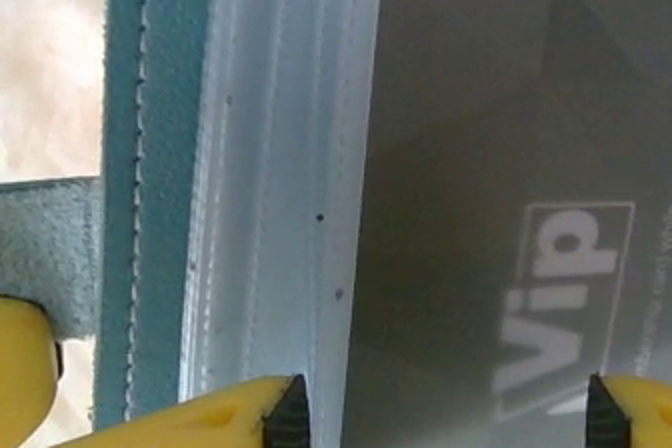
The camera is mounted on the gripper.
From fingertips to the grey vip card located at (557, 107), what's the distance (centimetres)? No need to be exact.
Distance is 4 centimetres.
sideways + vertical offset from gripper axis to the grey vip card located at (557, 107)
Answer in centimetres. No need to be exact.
You'd move 1 centimetre to the right and 3 centimetres up.
